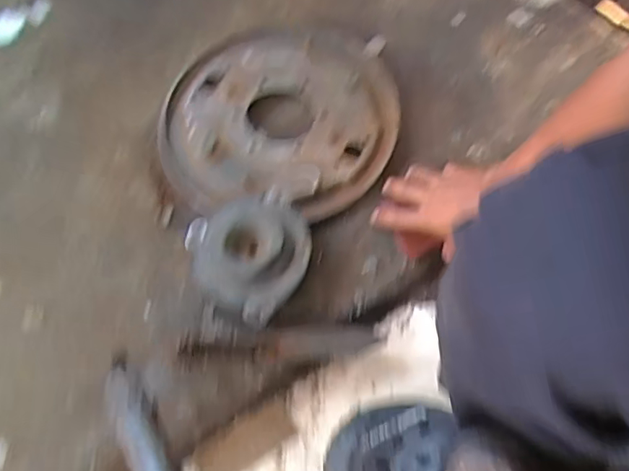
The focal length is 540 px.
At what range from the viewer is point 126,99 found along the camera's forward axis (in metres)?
0.769

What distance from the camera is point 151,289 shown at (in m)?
0.648

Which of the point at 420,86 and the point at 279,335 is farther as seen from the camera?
the point at 420,86

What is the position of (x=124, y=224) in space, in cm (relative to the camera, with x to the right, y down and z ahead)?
(-22.9, -1.3, 67.7)

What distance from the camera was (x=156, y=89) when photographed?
30.72 inches

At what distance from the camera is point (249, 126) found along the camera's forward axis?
715 mm

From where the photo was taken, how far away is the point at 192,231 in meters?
0.639

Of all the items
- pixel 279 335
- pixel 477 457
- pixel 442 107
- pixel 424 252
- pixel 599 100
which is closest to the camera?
pixel 477 457

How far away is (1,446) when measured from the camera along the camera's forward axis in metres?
0.577

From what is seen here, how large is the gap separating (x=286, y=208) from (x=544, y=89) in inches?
15.40

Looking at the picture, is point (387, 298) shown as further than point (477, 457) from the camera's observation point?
Yes

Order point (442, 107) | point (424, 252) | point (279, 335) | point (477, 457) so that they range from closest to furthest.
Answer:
1. point (477, 457)
2. point (279, 335)
3. point (424, 252)
4. point (442, 107)

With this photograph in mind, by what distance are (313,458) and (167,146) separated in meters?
0.418

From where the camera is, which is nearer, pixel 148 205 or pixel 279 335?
pixel 279 335

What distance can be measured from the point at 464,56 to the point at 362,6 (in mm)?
163

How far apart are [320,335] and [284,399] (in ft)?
0.295

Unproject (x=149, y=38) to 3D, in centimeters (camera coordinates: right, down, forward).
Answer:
(-23.0, -27.6, 78.9)

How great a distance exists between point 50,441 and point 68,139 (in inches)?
14.95

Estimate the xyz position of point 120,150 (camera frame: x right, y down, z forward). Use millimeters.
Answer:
(-248, -109, 719)

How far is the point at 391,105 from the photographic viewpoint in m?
0.704

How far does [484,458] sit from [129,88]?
2.280 ft

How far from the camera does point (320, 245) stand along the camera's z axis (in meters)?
0.653

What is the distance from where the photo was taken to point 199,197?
0.678 meters
